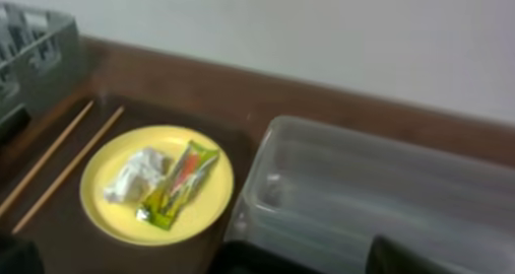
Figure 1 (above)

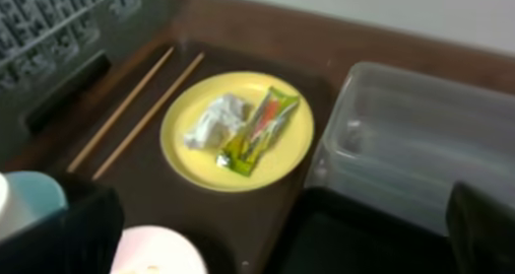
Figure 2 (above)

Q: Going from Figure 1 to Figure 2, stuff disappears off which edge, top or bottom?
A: top
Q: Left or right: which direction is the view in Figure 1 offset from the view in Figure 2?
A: right
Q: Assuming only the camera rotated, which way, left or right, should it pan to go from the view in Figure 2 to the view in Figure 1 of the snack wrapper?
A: right
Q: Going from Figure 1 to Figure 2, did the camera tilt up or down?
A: down
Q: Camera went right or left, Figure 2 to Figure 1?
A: right
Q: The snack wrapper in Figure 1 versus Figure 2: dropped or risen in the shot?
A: dropped
